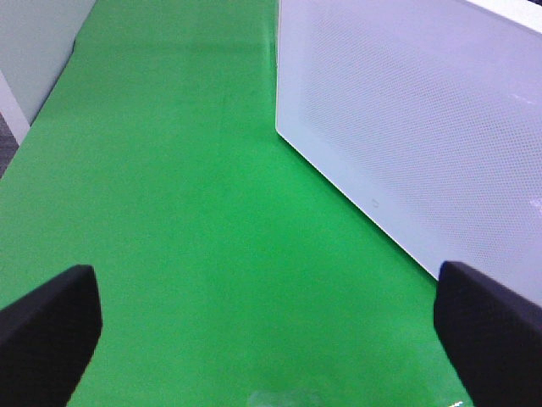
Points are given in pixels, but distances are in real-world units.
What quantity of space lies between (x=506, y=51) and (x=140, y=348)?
341 mm

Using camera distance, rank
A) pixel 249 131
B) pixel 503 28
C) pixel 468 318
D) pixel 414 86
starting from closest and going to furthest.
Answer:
pixel 468 318 → pixel 503 28 → pixel 414 86 → pixel 249 131

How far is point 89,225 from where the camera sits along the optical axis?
443mm

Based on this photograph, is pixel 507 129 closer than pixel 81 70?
Yes

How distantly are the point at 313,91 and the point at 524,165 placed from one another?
0.713 feet

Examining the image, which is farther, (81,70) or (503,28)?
(81,70)

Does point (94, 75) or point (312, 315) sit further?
point (94, 75)

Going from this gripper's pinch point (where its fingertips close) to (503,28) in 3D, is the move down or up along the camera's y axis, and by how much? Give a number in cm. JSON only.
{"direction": "up", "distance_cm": 11.8}

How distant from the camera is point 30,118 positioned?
623 millimetres

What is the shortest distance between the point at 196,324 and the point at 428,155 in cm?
23.8

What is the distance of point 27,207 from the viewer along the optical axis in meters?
0.466

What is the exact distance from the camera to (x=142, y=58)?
0.671m

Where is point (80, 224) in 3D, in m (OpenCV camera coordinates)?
(-0.201, 0.041, 0.446)

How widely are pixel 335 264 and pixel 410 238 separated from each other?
73 millimetres

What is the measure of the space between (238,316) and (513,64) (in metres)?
0.279

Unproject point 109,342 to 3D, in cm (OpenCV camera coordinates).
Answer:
(-13.6, 13.3, 35.8)

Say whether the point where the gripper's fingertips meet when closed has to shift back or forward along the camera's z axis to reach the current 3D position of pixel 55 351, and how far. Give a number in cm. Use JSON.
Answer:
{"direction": "back", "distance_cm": 2.4}

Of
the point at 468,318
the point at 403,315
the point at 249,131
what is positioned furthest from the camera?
the point at 249,131

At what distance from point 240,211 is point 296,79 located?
152 millimetres

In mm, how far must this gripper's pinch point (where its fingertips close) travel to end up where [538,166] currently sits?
209

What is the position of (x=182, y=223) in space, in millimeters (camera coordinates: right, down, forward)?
(-92, 40, 441)

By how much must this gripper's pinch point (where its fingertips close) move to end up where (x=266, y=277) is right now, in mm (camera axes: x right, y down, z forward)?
(-3, 55, 272)

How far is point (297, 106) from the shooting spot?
1.517 feet

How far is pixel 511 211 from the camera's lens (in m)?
0.280

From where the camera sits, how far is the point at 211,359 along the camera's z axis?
0.344 meters

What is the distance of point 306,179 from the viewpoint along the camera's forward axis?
18.77 inches

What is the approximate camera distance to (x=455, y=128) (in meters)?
0.290
